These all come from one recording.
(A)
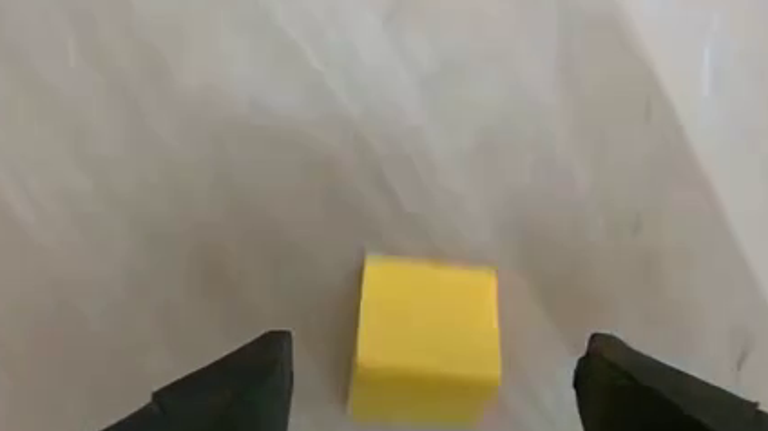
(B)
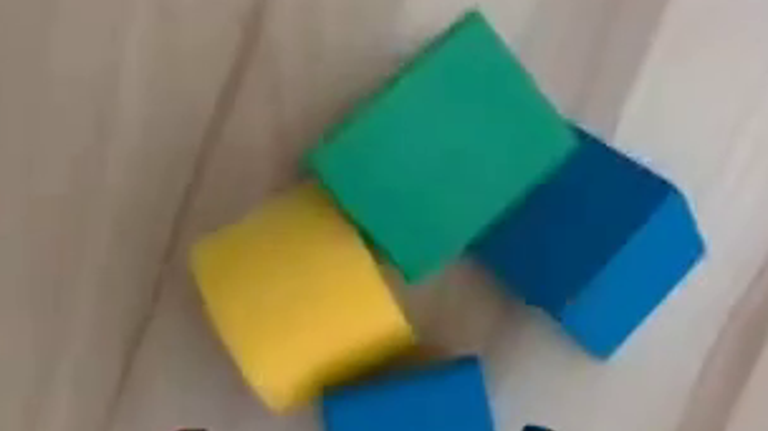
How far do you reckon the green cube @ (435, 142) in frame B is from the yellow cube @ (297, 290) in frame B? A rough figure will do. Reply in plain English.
Around 4 centimetres.
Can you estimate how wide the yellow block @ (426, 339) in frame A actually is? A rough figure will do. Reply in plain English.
3 centimetres
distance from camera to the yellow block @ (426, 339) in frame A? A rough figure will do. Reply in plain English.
Roughly 12 centimetres.
